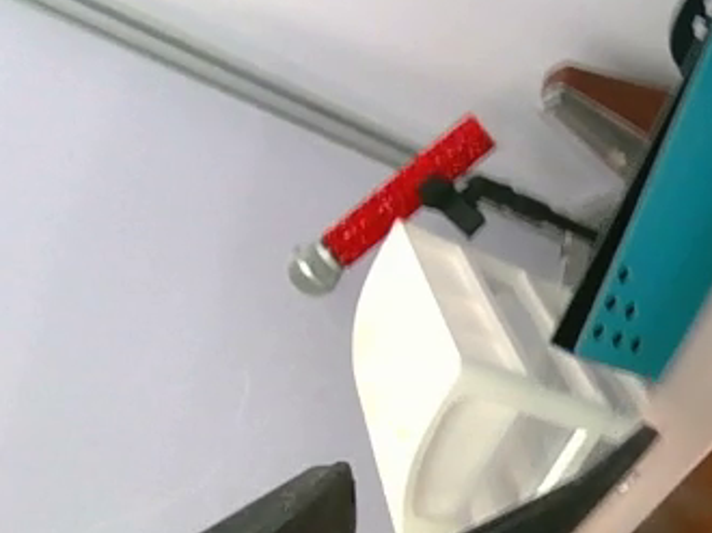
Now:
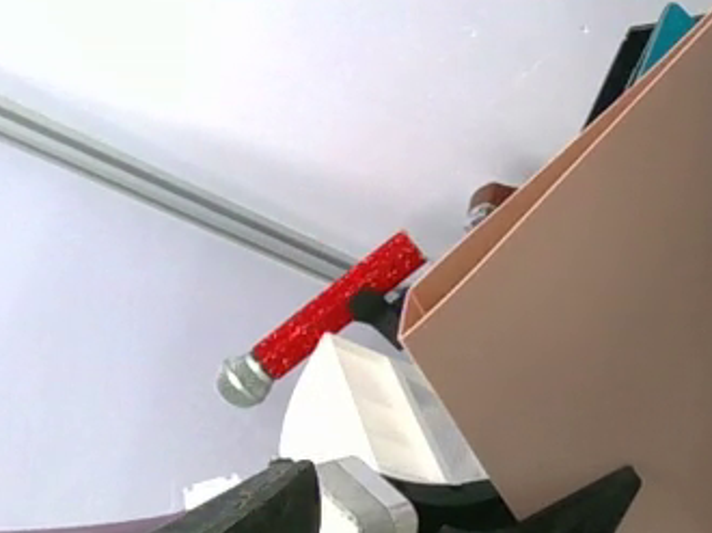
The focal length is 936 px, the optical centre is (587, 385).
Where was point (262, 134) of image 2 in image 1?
[325, 10]
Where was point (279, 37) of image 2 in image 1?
out of view
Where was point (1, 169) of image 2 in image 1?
[60, 48]
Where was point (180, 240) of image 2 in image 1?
[241, 122]
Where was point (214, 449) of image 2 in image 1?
[283, 336]
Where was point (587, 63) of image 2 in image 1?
out of view
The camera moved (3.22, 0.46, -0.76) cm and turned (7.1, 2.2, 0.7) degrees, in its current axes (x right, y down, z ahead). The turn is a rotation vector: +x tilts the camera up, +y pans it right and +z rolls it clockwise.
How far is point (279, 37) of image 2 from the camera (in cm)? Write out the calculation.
Same point in image 1: out of view, so can't triangulate
Depth by eye ~ 74.9 cm
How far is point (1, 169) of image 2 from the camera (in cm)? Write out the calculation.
Same point in image 1: (60, 48)
Lens distortion: too large to triangulate
Depth by eye ~ 88.4 cm
